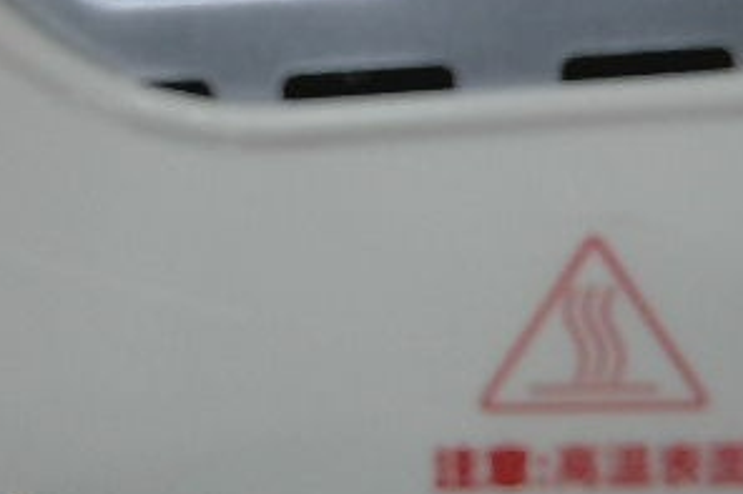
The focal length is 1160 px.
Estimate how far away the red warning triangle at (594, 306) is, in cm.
9.2
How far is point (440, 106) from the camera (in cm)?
8.9
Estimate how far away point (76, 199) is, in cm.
8.9
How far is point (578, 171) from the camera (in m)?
0.089
